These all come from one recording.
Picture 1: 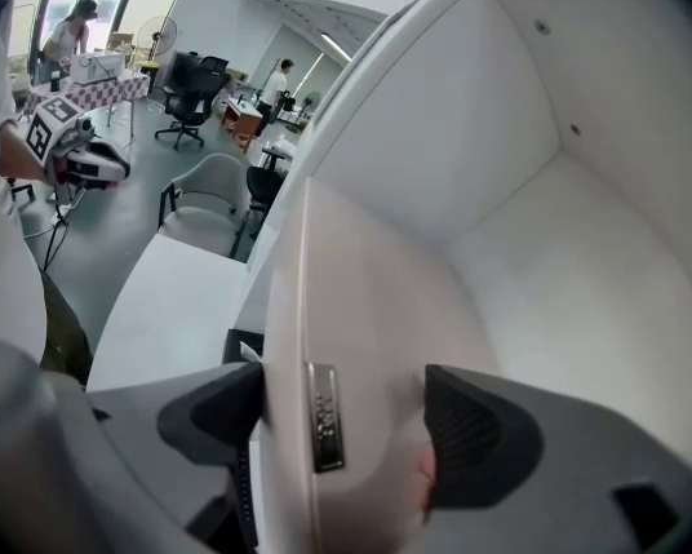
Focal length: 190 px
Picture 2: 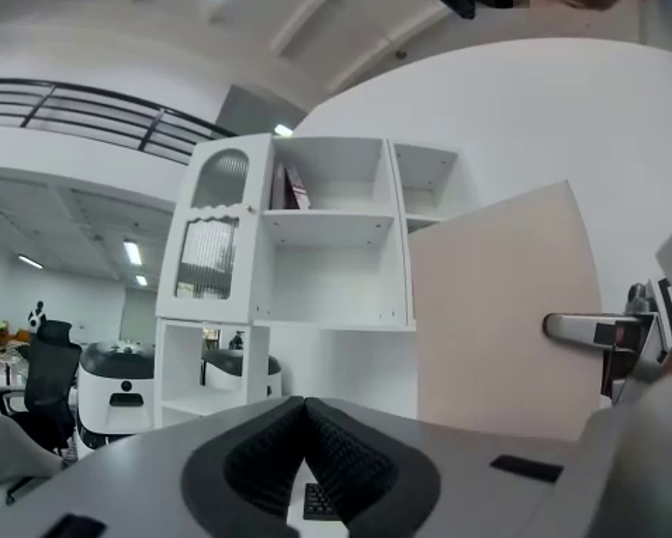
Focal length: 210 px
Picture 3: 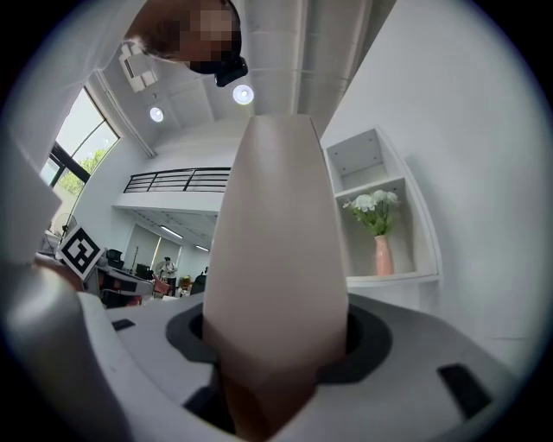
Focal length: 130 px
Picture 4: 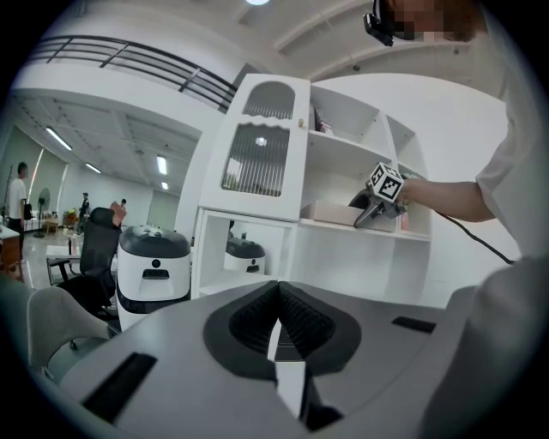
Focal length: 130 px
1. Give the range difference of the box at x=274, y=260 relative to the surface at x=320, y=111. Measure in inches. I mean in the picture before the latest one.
-149.3
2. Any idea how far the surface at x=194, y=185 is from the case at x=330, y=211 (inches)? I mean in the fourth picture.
65.3
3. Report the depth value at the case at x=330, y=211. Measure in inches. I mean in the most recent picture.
14.7
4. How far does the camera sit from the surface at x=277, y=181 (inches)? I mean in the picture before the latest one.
3.8
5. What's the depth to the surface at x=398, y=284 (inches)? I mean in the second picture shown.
22.7
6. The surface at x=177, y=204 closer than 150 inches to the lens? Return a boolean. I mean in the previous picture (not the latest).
True
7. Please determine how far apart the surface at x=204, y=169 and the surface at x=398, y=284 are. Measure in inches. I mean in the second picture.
28.7
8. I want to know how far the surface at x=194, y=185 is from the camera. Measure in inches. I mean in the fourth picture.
57.3
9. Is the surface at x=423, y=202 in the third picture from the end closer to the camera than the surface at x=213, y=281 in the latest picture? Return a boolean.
False
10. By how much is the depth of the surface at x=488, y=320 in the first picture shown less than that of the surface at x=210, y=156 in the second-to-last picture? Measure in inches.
122.8
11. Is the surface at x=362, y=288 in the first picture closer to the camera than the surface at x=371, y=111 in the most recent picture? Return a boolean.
True
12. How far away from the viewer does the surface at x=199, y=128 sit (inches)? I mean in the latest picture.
53.9
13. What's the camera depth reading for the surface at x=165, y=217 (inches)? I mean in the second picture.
84.4
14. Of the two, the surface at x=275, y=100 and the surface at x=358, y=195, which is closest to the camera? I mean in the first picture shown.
surface at x=358, y=195
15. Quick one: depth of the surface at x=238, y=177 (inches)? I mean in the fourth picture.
14.4
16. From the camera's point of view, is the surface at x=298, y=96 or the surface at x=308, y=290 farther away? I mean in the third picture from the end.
surface at x=298, y=96
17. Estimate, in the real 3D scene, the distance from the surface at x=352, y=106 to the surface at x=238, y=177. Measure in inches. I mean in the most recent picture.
27.0
